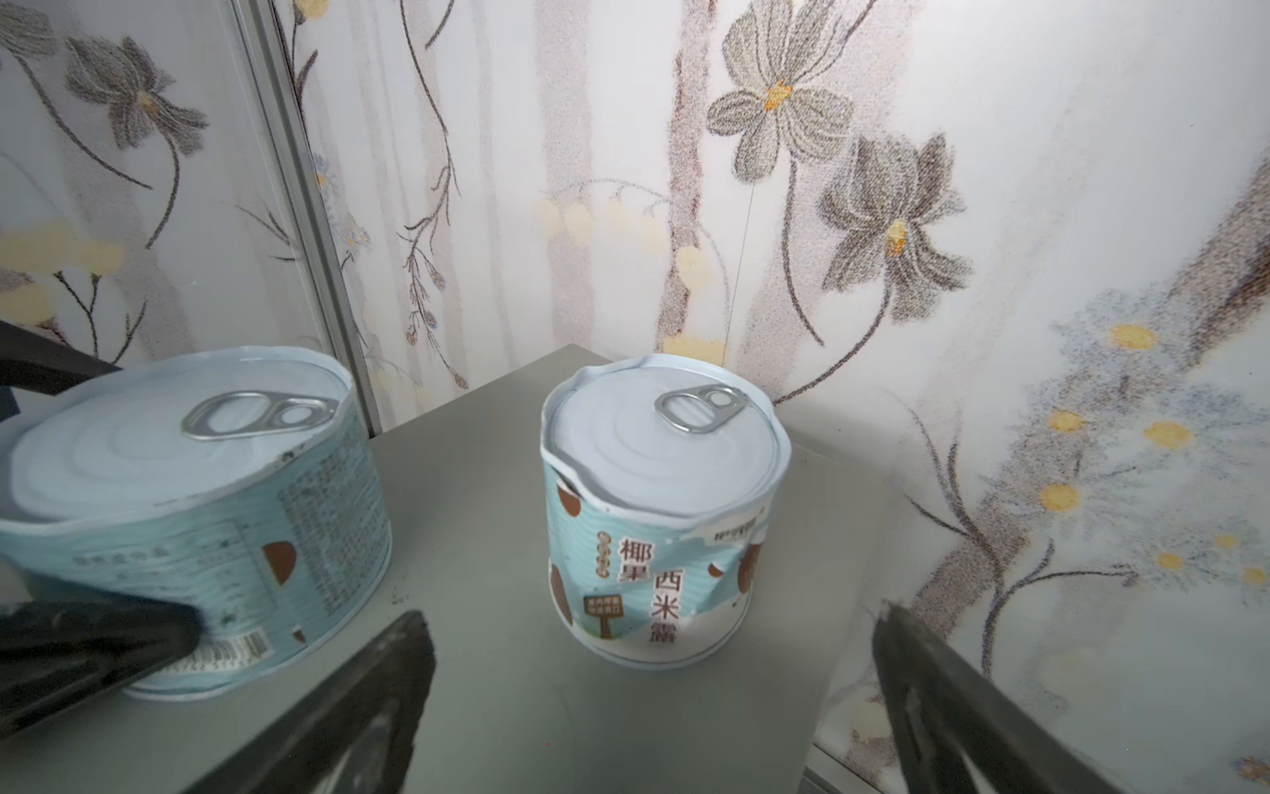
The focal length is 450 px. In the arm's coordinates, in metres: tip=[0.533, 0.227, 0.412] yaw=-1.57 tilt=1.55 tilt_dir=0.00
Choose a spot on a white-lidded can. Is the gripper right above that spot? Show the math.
White-lidded can: pixel (663, 434)
Spot straight below the gripper: (631, 764)
Offset right in the image ≈ 0.004 m
Offset up in the image ≈ 0.052 m
Image right, in the arm's axes = (cos(yaw), sin(yaw)) = (cos(-1.57), sin(-1.57)) = (0.001, -1.000)
Image up, in the arm's axes = (-sin(yaw), cos(yaw)) = (1.000, 0.001)
Move = offset right × image right + offset up × image up = 0.004 × (0.001, -1.000) + 0.052 × (1.000, 0.001) = (0.052, -0.004) m
Target = tip + move = (0.533, 0.227) + (0.052, -0.004) = (0.585, 0.223) m
Length of the move = √(0.052² + (-0.004)²) = 0.052 m
Lined up (within 0.02 m)? 0.052 ≥ 0.02, so no
